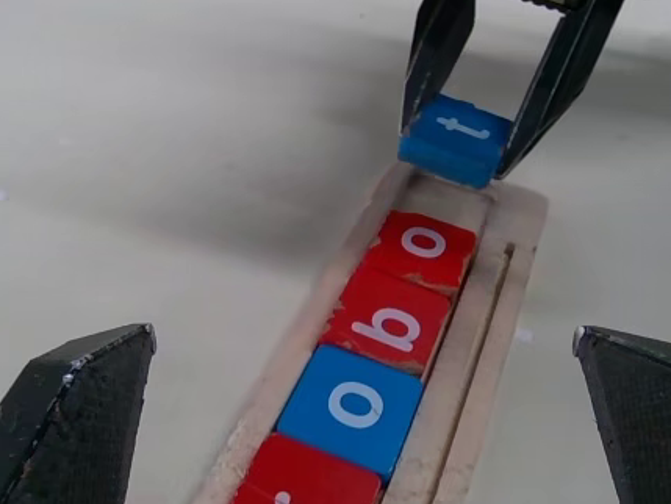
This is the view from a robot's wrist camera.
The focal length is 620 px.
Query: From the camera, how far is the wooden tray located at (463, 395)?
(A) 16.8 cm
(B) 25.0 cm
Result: (A)
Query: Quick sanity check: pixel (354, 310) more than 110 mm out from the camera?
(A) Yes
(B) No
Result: (A)
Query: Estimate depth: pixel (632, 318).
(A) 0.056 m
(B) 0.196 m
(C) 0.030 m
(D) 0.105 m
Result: (B)
